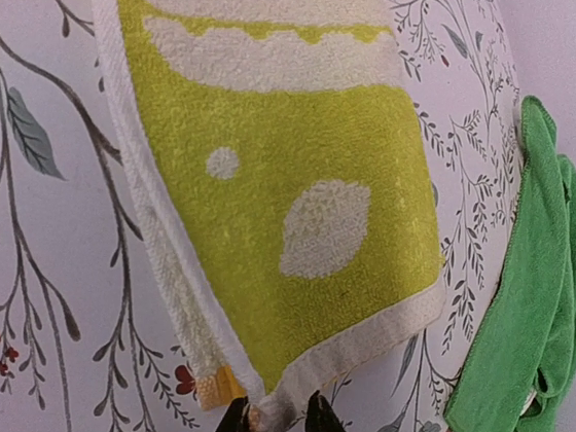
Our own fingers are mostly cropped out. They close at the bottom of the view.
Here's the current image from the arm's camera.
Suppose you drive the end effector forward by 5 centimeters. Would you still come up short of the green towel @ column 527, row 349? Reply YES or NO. YES.
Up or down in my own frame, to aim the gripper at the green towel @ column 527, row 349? Down.
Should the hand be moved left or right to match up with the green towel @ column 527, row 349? Right.
